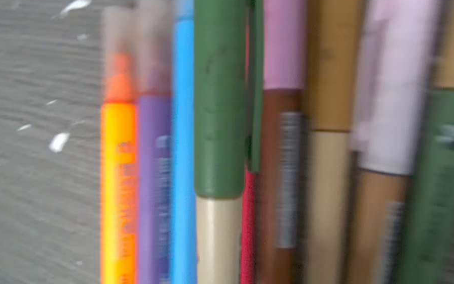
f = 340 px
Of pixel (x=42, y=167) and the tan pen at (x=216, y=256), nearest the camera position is the tan pen at (x=216, y=256).
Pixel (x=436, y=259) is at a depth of 0.10 m.
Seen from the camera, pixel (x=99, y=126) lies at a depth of 0.15 m.
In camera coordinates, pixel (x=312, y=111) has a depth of 0.11 m.
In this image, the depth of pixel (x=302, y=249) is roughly 0.12 m.
